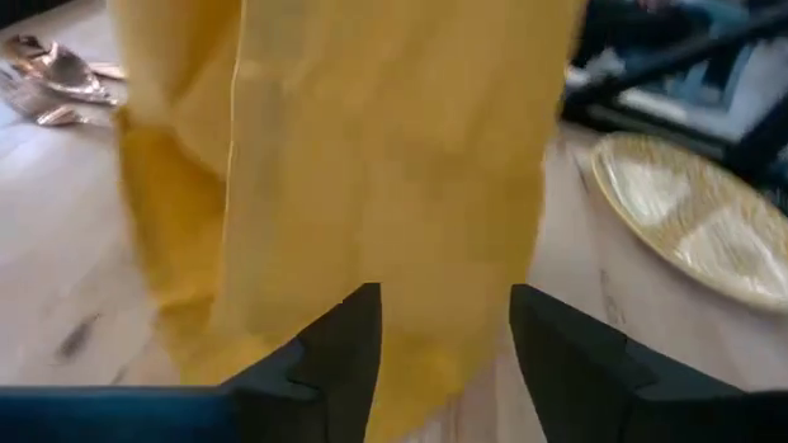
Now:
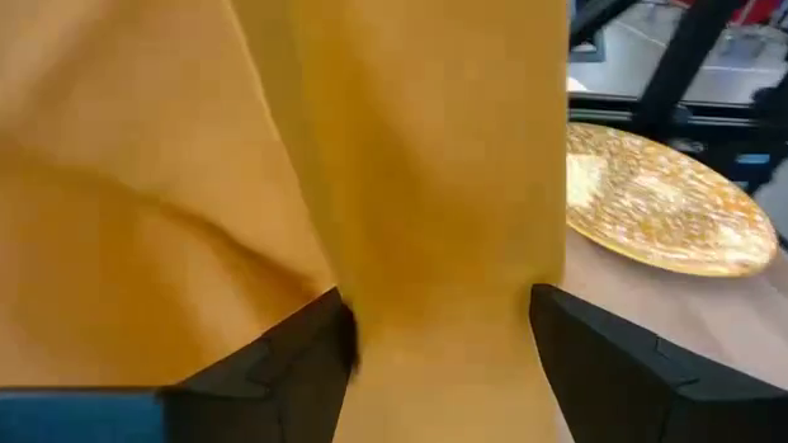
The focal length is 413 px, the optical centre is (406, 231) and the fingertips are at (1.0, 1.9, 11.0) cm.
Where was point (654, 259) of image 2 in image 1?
[700, 275]
